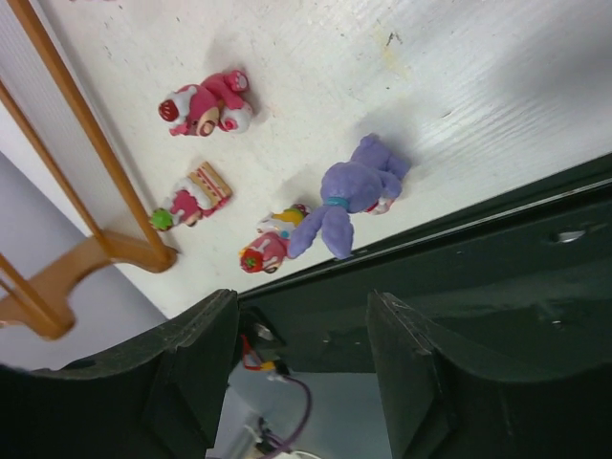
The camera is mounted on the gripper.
Query: How far is the spot at pixel (194, 253) from where the picture was taken? Round it.
Result: 49 cm.
Query: How far is the spot at pixel (185, 294) from where the picture was taken? Round it.
Result: 61 cm.
Query: How far is the spot at pixel (376, 198) from where the picture was taken? Round it.
Result: 21 cm.
Query: How far is the spot at pixel (65, 25) from where the picture was taken? Round it.
Result: 34 cm.
